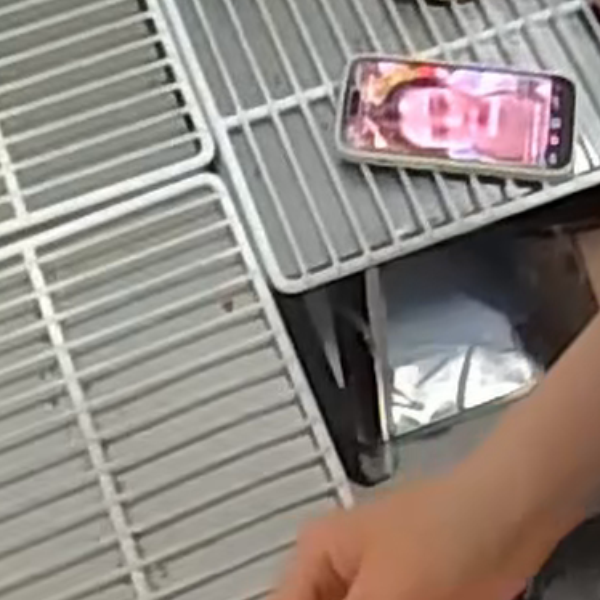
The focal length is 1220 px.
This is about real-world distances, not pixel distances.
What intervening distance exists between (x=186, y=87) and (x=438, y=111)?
0.534 feet

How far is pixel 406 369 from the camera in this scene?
1294 mm

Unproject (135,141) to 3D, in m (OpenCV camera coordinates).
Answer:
(-0.102, -0.099, 0.781)

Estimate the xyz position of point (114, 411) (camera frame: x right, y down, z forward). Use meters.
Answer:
(-0.107, 0.065, 0.722)

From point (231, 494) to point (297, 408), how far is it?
62 millimetres

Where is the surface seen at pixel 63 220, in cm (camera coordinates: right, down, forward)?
(-14.4, -4.8, 76.4)

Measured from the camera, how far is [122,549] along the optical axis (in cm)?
68.6

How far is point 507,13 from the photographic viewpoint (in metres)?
0.797

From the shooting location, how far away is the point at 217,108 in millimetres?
779

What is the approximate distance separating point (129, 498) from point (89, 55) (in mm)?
294

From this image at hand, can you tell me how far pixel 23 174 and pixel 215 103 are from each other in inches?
4.99

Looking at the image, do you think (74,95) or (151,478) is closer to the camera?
(151,478)

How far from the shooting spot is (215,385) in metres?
0.723

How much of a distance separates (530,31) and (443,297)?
514mm

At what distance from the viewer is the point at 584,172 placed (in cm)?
74.2

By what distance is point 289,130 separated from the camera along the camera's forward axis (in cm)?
77.4

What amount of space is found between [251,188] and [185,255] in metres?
0.058

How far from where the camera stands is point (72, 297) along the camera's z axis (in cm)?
74.9

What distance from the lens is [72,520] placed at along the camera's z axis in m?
0.702
